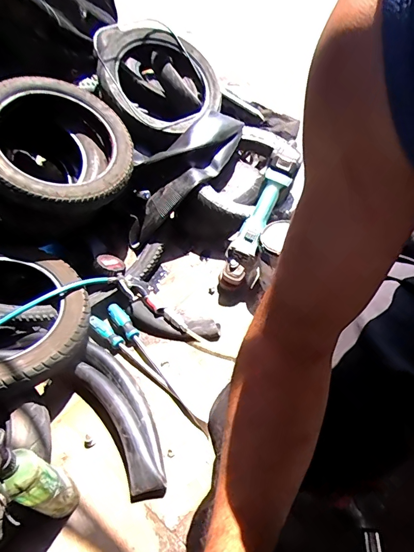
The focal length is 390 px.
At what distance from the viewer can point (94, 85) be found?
4.475 feet

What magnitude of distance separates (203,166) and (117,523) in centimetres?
79.3

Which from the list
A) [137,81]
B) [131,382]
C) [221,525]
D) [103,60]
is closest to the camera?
[221,525]

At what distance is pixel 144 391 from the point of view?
0.784 metres

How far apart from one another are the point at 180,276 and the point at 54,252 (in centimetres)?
30.7

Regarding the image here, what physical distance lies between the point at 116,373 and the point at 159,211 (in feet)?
1.341

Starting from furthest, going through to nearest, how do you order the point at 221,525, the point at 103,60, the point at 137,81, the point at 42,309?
the point at 137,81, the point at 103,60, the point at 42,309, the point at 221,525

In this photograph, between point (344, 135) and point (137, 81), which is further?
point (137, 81)

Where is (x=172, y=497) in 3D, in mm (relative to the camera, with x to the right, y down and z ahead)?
(-58, 369, 656)

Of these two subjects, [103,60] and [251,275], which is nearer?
[251,275]

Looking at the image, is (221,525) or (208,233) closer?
(221,525)

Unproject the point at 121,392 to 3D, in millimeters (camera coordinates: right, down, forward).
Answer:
(-160, 217, 730)

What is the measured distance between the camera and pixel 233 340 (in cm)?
84.2

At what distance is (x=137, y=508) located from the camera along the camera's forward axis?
65.0cm

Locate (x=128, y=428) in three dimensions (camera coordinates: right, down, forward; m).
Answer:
(-0.135, 0.264, 0.679)

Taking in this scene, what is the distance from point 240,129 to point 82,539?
1.000 meters

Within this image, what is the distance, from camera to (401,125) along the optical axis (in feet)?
0.667

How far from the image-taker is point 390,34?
0.186 m

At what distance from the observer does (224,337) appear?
0.844 metres

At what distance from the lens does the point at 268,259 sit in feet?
2.669

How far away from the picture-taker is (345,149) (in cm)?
24.0

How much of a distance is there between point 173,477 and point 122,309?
0.368m

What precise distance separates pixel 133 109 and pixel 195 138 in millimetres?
186
